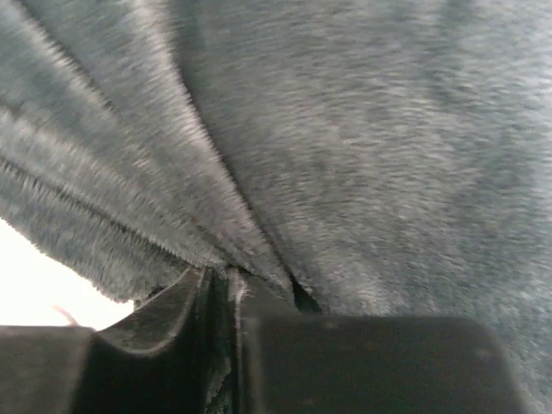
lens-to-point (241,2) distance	100 mm.
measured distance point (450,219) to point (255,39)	70 mm.
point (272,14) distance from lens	101 mm.
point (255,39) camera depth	102 mm.
